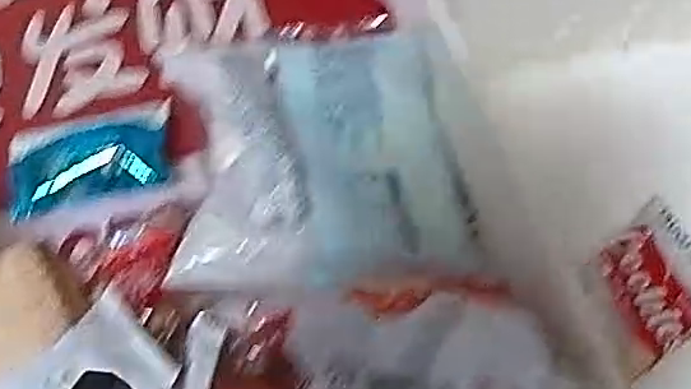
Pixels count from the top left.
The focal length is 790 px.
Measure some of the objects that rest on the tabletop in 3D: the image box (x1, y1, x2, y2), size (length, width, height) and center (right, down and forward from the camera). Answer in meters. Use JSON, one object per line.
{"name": "light blue plastic package", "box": [8, 102, 172, 222], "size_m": [0.082, 0.046, 0.020], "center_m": [-0.121, -0.015, 0.355]}

